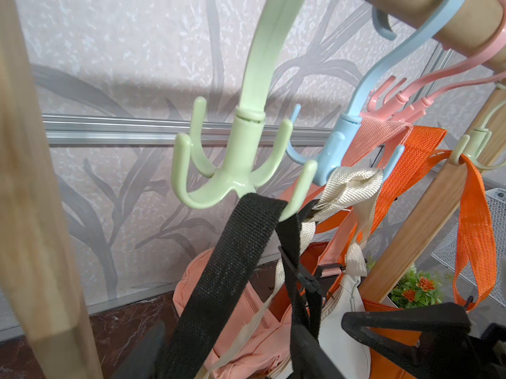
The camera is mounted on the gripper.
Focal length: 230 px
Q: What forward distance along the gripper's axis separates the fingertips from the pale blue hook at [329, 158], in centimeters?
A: 10.4 cm
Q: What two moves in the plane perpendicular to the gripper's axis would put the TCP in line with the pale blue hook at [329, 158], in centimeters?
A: Right by 7.4 cm / up by 4.0 cm
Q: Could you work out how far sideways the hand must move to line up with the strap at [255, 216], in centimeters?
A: Right by 1.4 cm
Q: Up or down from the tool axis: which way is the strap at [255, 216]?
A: Up
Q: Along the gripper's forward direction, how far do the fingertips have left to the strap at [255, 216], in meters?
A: 0.040 m
